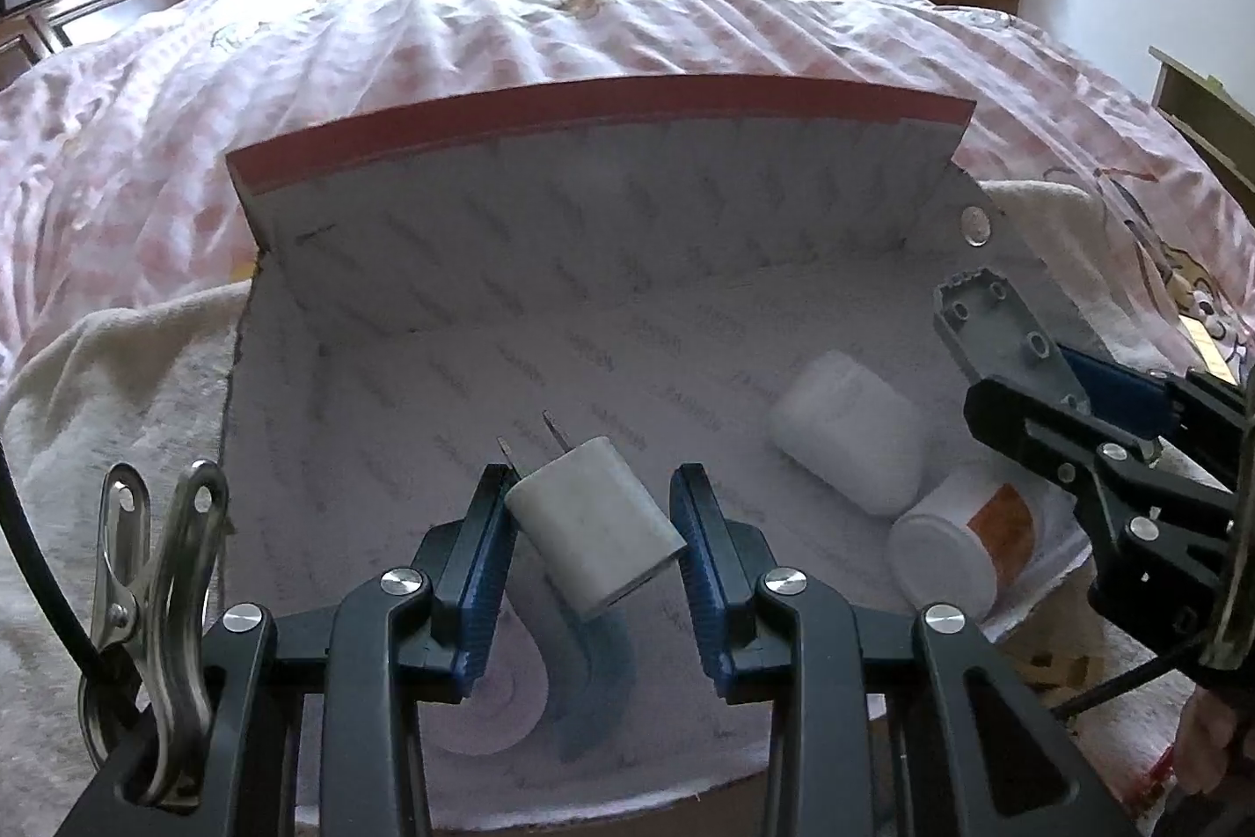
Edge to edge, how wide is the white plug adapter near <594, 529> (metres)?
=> Approx. 0.024 metres
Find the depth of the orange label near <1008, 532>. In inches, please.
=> Approx. 4.3 inches
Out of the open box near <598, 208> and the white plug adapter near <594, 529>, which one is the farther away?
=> The open box
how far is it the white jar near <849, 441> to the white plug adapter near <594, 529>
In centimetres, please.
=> Approx. 9.3 centimetres
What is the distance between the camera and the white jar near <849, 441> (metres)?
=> Approx. 0.149 metres
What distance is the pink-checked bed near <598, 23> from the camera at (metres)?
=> Approx. 0.367 metres
